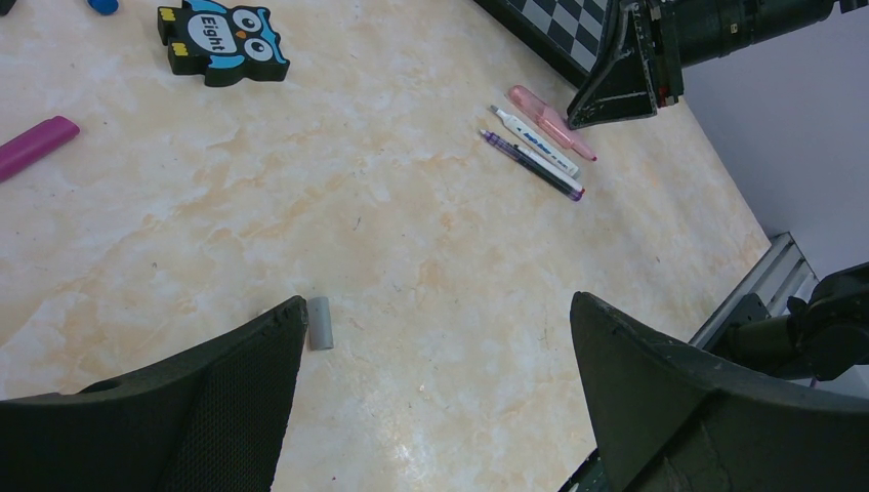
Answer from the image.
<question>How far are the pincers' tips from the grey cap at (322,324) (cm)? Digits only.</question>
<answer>13.1</answer>
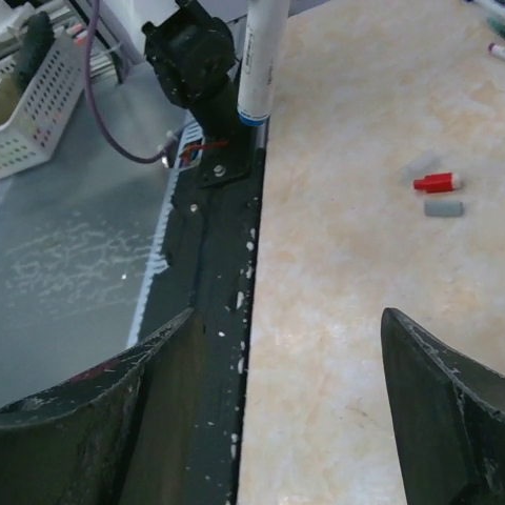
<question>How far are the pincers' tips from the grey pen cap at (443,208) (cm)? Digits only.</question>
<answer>26.8</answer>
